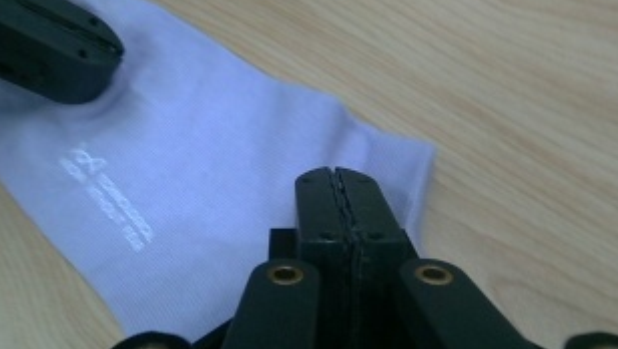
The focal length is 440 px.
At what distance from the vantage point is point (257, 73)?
151 mm

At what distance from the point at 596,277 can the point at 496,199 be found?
30 mm

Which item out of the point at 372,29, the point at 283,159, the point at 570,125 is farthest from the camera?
the point at 372,29

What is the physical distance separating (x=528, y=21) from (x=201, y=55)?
116 mm

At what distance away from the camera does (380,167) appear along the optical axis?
11.2 cm

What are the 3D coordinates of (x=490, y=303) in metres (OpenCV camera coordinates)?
(0.026, 0.019, 0.064)

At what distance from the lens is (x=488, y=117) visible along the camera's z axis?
137 millimetres

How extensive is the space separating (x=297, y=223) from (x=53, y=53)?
9.4 cm

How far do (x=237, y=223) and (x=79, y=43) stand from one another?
78 mm

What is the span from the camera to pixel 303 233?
0.078 m

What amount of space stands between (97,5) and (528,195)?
159mm

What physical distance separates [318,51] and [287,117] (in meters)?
0.042

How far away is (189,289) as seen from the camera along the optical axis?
0.095 meters

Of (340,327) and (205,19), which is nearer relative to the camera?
(340,327)

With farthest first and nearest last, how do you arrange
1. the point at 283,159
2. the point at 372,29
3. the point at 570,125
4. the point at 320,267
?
the point at 372,29 → the point at 570,125 → the point at 283,159 → the point at 320,267

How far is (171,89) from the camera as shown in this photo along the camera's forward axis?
0.144 meters

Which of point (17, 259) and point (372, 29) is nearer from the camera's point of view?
point (17, 259)

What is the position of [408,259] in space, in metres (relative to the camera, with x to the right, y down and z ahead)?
(0.017, 0.015, 0.076)

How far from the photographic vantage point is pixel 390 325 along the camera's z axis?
0.249 feet

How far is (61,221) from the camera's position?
0.129 meters

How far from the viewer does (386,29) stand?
15.8 cm

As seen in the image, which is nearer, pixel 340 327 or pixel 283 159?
pixel 340 327

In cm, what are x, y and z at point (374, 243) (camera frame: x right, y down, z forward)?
(1.1, 1.2, 7.5)
